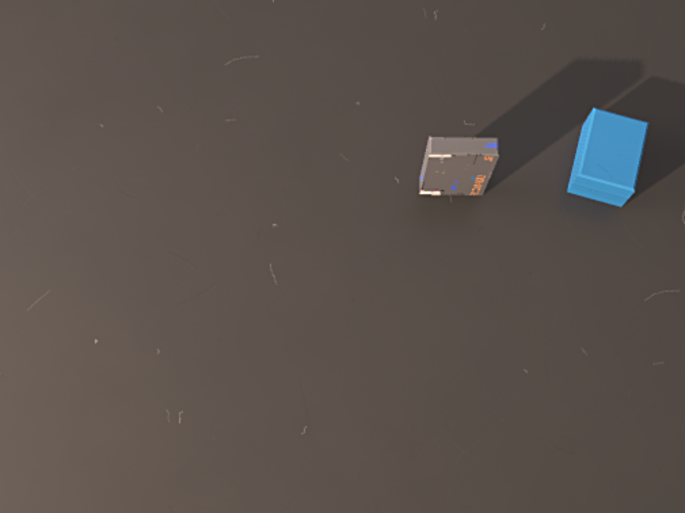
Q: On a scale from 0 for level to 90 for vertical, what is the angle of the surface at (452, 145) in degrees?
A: Approximately 2 deg.
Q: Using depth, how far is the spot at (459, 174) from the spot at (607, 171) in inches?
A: Approximately 2.7 in.
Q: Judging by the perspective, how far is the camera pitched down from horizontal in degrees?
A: Approximately 76 deg.
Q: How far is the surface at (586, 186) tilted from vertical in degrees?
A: Approximately 0 deg.
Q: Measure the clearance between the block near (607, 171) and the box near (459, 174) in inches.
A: Approximately 1.6 in.
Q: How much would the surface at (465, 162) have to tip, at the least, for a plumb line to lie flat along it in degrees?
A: Approximately 0 deg.
